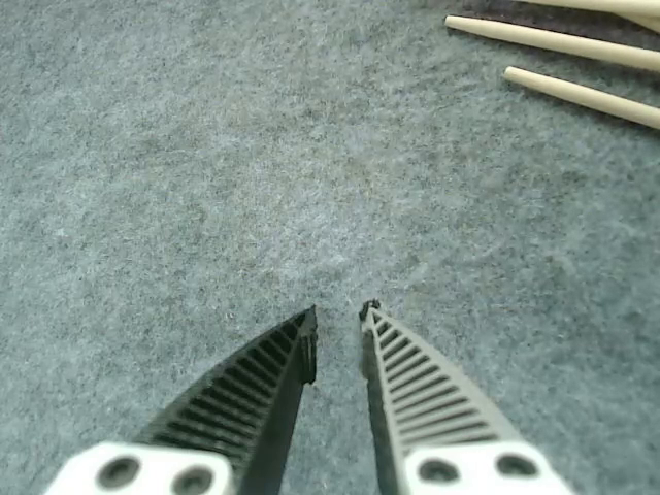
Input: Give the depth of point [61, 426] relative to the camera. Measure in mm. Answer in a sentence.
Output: The camera's distance to point [61, 426] comes out to 186 mm.
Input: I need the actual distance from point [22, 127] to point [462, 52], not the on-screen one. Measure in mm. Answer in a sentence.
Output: The straight-line distance between point [22, 127] and point [462, 52] is 230 mm.
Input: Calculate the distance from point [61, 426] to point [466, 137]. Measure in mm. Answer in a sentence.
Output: A straight line from point [61, 426] to point [466, 137] would be 193 mm long.
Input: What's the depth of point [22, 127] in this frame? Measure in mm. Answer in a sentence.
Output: Point [22, 127] lies at roughly 253 mm from the camera.
